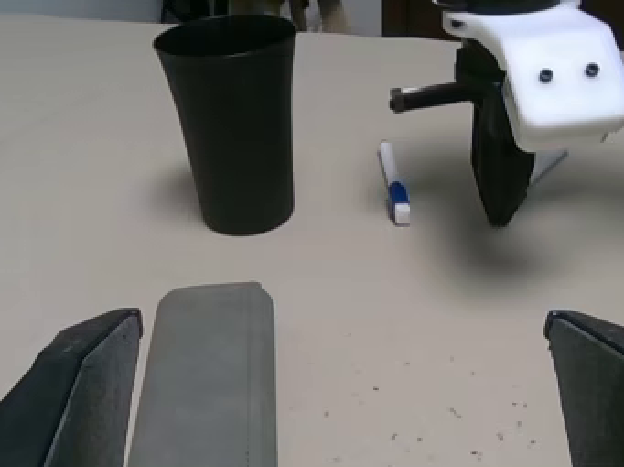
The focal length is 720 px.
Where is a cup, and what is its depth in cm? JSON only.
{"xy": [225, 65], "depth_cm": 36.8}
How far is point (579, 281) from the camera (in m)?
0.377
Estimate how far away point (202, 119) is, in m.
0.395
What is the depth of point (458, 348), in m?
0.342
